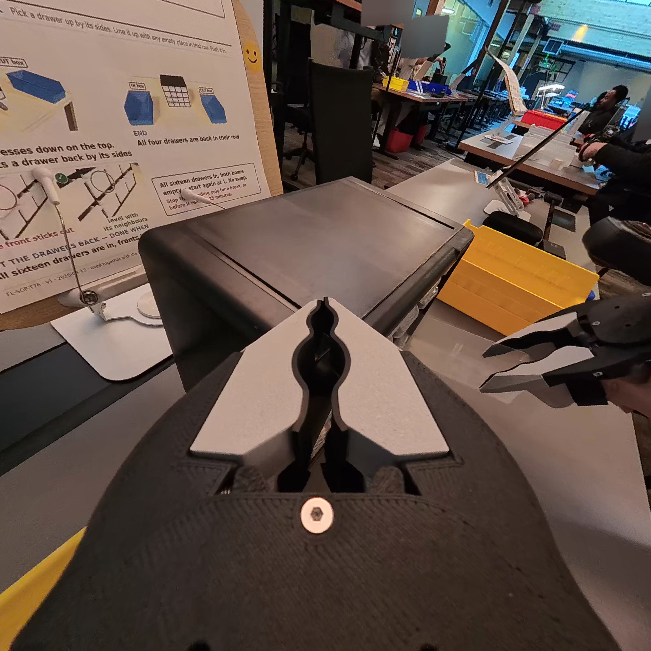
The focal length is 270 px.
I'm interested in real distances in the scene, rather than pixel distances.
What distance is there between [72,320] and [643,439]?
2.210 m

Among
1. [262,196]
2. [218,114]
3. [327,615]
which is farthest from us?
[262,196]

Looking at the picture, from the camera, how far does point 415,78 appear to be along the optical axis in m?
3.774

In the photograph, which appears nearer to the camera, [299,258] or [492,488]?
[492,488]

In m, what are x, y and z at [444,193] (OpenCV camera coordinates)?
(0.506, -0.562, 1.166)

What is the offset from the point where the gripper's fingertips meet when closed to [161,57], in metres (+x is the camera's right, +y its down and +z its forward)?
(-0.140, -0.214, 0.080)

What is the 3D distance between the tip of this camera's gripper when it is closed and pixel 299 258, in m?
0.049

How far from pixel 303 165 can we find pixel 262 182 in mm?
3087

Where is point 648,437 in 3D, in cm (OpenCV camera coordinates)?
(159.5, 55.2, 134.9)

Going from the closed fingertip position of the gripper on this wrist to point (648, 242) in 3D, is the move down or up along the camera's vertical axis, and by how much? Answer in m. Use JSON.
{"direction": "up", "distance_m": 0.043}

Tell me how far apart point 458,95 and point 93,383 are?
245.39 inches

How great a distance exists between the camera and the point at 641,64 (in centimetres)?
431.4

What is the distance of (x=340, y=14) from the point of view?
5.834 ft

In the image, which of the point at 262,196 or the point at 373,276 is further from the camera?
the point at 262,196

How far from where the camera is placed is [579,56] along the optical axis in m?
4.659

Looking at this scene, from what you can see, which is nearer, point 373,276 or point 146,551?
point 146,551

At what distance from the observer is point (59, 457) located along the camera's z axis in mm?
261

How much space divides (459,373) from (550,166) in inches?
74.61

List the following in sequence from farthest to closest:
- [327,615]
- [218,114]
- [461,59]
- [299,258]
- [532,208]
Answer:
1. [461,59]
2. [532,208]
3. [218,114]
4. [299,258]
5. [327,615]

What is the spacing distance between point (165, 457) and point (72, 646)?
30mm

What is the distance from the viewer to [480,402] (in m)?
0.403

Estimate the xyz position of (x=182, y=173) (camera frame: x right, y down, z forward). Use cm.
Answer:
(-14.2, -15.2, 27.2)

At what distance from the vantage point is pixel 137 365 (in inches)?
13.22

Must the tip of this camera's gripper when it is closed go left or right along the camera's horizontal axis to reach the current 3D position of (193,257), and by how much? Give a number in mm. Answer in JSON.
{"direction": "left", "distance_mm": 79}

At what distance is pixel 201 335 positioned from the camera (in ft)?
0.601

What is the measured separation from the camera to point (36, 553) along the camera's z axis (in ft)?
0.708

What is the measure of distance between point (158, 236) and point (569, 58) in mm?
7777
